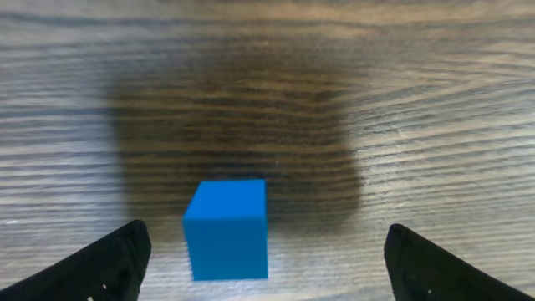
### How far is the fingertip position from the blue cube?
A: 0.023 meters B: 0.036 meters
A

